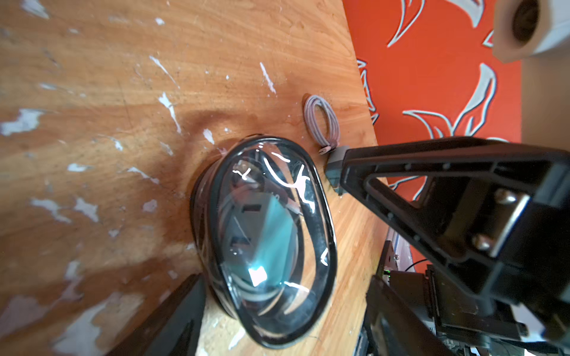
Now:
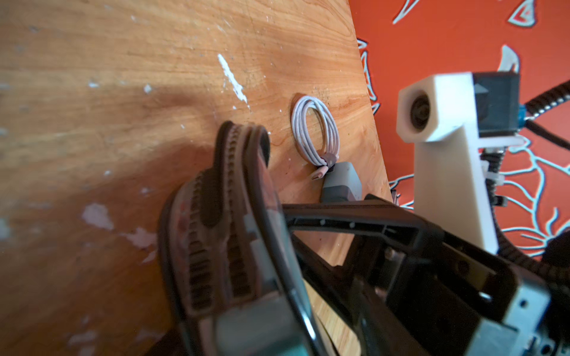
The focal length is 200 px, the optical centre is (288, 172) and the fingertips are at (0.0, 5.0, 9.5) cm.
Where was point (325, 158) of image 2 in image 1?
[329, 141]
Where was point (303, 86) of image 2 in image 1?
[312, 89]
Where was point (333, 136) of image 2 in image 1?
[335, 127]
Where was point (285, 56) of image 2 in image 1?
[300, 67]
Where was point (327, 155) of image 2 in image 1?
[330, 139]
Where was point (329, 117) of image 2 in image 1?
[332, 113]
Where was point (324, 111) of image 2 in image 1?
[328, 108]
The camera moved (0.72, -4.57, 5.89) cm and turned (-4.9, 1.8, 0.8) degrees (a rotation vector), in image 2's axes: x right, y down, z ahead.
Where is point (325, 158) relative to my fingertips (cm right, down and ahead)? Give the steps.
Same point in image 1: (329, 141)
Lens distortion: small
With the camera's turn undone = (329, 141) rotated by (4.9, -1.8, -0.8) degrees = (323, 123)
Disparity in y = 123 − 158 = -35 px
Pixels from centre = 123 − 172 = -49 px
Depth = (focal length × move down − pixels from centre × move ahead) ÷ disparity = (200 × (-4.57) − (-49) × 5.89) ÷ (-35) = (-914 − (-288.61)) ÷ (-35) = -625.39 ÷ (-35) = 17.9 cm
Right of the camera = (x − centre x) × depth ÷ focal length = (325 − 288) × 17.9 ÷ 200 = 3.3 cm
Down from the camera = (y − centre y) × depth ÷ focal length = (158 − 172) × 17.9 ÷ 200 = -1.3 cm
From the fingertips = (right, down, depth) − fingertips = (3.3, -1.3, 17.9) − (0.0, 5.0, 9.5) = (3.3, -6.3, 8.4) cm
Would closing now pinch that exact spot? no
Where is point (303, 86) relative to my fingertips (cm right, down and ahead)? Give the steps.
Same point in image 1: (312, 89)
Lens distortion: small, but non-square pixels can throw off triangulation
Estimated depth ≈ 19.3 cm
Right of the camera ≈ 1.5 cm
Down from the camera ≈ -7.8 cm
From the fingertips = (right, down, depth) − fingertips = (1.5, -7.8, 19.3) − (0.0, 5.0, 9.5) = (1.5, -12.8, 9.8) cm
Would closing now pinch that exact spot? no
